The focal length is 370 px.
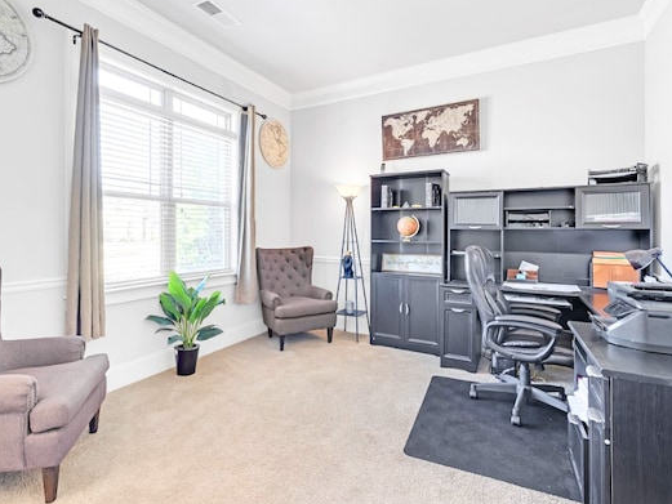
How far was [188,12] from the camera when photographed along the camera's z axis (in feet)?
9.76

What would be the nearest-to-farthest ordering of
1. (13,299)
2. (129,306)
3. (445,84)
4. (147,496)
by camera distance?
1. (147,496)
2. (13,299)
3. (129,306)
4. (445,84)

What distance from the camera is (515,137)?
375 centimetres

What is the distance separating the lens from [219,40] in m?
3.44

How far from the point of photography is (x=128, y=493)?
1.70 metres

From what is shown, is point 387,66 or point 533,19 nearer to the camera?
point 533,19

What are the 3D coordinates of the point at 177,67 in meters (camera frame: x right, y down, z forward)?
(-1.46, -1.70, 3.32)

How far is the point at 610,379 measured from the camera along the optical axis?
132 centimetres

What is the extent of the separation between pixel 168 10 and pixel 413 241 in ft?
10.5

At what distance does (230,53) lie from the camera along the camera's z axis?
370 centimetres

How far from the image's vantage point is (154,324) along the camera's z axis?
3.17 metres

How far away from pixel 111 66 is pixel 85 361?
2.26 metres

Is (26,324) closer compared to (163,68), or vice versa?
(26,324)

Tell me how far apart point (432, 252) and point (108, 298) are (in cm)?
315

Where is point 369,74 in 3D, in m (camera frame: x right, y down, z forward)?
(0.37, -2.04, 4.26)

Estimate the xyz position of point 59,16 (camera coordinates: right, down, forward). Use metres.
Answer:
(-1.92, -1.64, 2.45)

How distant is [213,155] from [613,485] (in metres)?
3.76

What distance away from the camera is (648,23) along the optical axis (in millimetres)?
3125

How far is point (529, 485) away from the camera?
187 centimetres

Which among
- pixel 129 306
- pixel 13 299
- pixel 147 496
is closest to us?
pixel 147 496

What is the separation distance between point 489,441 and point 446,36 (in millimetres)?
3337

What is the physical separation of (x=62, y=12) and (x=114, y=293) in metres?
2.04

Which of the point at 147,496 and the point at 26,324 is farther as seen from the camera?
the point at 26,324
